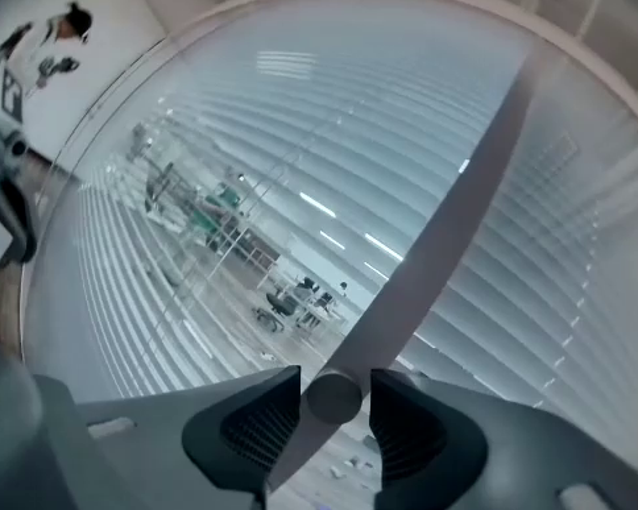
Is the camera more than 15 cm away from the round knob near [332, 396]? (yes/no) no
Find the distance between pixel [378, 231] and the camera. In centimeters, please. Close to 17.0 cm.
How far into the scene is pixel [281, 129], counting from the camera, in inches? I'd say 9.6 in.
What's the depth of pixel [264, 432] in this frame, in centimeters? Somewhere near 6.2 cm.
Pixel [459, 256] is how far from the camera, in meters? About 0.108 m.
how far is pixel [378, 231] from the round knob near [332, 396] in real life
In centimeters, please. About 13.3 cm, straight-line.
